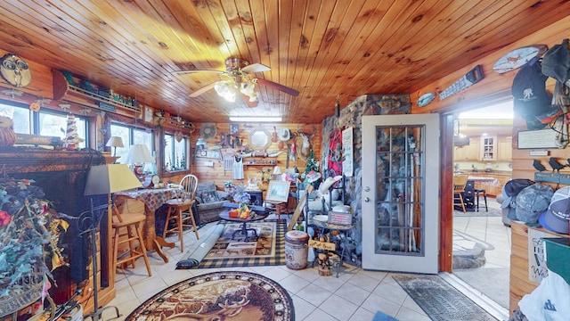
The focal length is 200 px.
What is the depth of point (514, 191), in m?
1.579
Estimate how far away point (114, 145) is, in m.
2.855
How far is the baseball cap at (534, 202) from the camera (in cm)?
143.7
